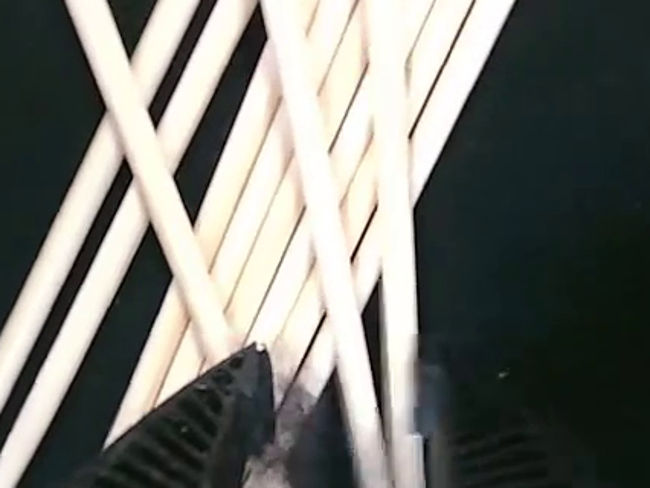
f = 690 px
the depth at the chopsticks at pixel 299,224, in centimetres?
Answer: 12.3 centimetres.
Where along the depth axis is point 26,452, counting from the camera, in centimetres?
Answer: 13.0 centimetres.
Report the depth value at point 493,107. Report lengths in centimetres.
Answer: 12.1 centimetres.
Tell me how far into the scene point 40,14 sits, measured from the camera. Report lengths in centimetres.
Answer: 11.3 centimetres.
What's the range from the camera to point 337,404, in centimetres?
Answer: 13.2 centimetres.
